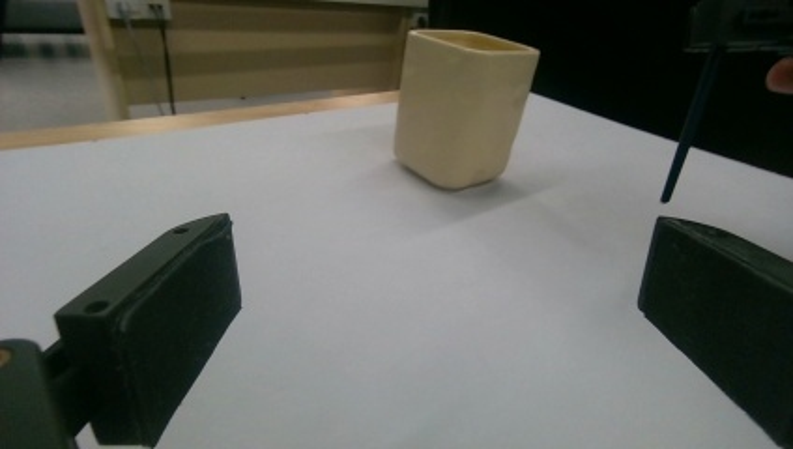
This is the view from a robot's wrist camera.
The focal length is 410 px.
what is distance of the cup to the camera
In centimeters, please. Answer in a sentence. -> The depth at the cup is 28.2 cm.
Let's figure out how wide the cup is. In centimeters, please. Answer in a sentence. -> The true width of the cup is 10.0 cm.
